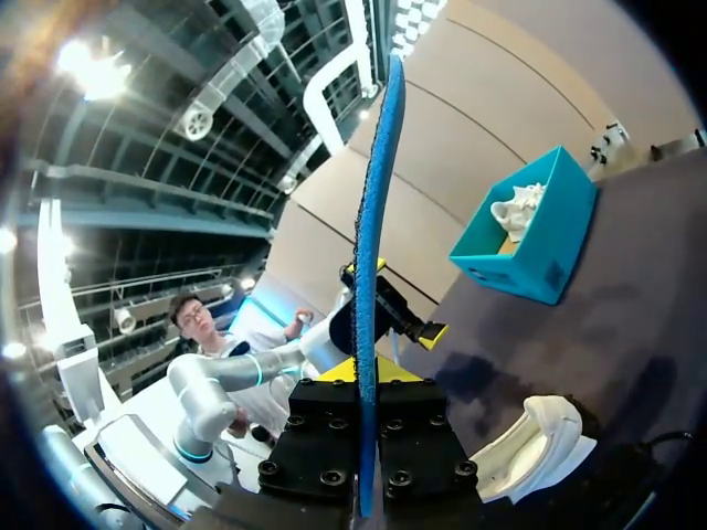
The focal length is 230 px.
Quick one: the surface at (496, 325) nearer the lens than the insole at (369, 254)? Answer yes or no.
No

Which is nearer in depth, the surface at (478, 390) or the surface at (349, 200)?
The surface at (478, 390)

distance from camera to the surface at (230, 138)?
3.705 m

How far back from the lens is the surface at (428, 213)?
1.811 m

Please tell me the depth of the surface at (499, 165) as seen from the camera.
1.556 m

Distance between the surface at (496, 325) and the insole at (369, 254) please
0.504 m

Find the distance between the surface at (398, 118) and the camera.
0.074 m

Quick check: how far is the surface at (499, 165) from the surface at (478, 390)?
1.836 m

